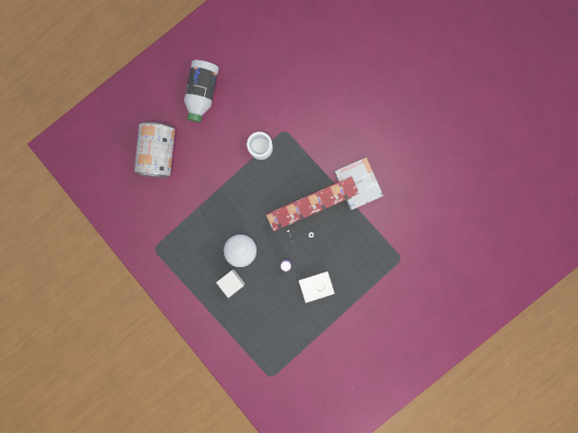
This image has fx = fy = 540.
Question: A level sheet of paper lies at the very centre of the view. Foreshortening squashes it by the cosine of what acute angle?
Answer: 1°

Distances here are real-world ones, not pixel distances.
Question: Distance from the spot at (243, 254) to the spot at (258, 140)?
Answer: 0.25 metres

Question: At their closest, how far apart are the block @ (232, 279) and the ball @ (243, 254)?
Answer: 0.01 metres

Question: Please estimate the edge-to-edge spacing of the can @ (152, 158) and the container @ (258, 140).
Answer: 0.16 metres

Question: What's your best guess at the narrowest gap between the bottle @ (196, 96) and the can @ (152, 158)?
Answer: 0.03 metres

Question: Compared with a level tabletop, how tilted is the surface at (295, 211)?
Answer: 10°

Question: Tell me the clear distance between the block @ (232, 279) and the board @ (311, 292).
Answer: 0.12 metres

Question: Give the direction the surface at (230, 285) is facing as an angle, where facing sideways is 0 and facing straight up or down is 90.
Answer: 90°

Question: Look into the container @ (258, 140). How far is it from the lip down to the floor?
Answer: 0.05 metres

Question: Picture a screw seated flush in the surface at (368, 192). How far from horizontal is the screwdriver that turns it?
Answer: 90°

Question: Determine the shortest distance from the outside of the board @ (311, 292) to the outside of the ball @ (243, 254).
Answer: 0.11 metres

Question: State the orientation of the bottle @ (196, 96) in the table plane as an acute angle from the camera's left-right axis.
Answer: 78°

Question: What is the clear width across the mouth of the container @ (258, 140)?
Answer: 0.04 metres

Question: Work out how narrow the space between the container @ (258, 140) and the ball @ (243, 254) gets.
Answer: 0.17 metres

